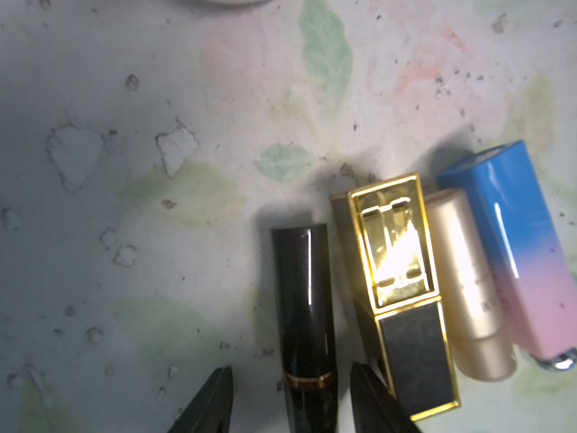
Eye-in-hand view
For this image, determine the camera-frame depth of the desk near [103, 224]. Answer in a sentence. Measured from the camera, the desk near [103, 224] is 8.8 cm away.
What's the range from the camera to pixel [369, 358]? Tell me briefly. Pixel [369, 358] is at a depth of 9.0 cm.
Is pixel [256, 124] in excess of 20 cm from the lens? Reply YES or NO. NO
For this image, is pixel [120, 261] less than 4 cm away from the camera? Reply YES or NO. NO
